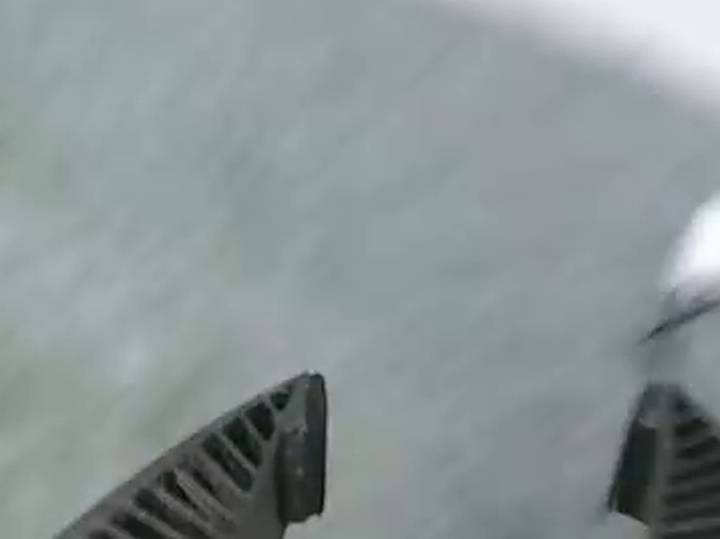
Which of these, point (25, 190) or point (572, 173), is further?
point (572, 173)

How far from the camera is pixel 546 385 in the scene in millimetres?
393

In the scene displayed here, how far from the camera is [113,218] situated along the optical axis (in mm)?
368

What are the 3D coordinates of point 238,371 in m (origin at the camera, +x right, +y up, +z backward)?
(-0.046, -0.038, -0.349)

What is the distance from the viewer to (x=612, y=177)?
1.598 ft

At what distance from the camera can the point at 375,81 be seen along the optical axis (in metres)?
0.468

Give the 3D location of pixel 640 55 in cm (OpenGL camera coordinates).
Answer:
(17.6, 13.4, -55.7)

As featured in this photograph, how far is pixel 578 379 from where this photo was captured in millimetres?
401

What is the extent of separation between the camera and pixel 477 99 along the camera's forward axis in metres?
0.487

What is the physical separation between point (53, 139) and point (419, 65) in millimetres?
201

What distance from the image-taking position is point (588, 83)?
0.529 meters

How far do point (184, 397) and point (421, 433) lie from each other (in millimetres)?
93

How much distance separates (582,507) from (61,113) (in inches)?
10.65

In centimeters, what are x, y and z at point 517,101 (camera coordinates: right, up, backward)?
(8.8, 9.3, -49.8)

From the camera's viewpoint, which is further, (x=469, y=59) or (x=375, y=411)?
(x=469, y=59)

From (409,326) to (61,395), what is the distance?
0.141 metres

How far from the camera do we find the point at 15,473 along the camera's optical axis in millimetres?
303

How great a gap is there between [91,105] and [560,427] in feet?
0.801

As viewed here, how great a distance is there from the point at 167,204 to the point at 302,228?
5.8 cm

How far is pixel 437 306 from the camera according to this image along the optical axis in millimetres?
397
